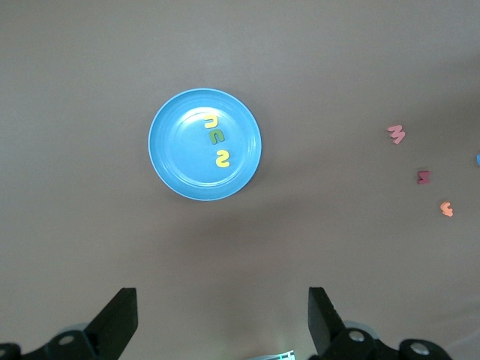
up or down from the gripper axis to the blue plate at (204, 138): up
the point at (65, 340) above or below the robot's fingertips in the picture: below
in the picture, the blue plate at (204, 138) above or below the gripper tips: above
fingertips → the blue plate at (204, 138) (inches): 15.4
